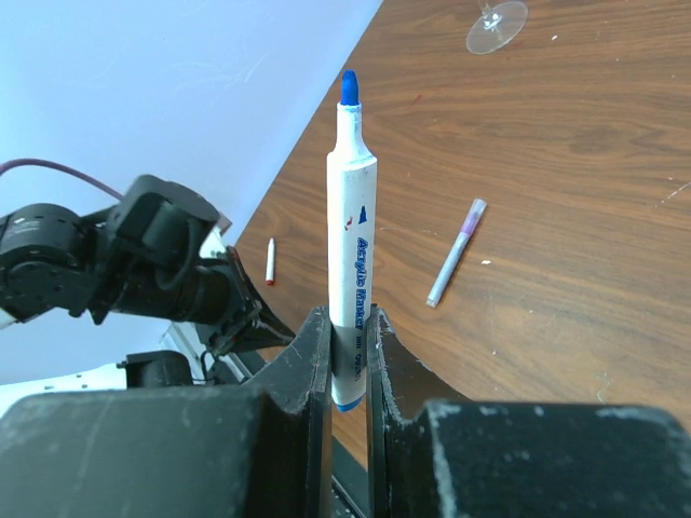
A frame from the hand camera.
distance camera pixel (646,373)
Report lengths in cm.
28.8 cm

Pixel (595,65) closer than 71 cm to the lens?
Yes

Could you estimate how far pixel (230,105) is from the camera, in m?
0.694 m

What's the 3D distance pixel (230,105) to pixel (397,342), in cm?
68.6 cm

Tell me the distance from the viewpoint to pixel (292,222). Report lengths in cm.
65.2 cm

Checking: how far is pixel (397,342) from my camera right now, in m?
0.107 m

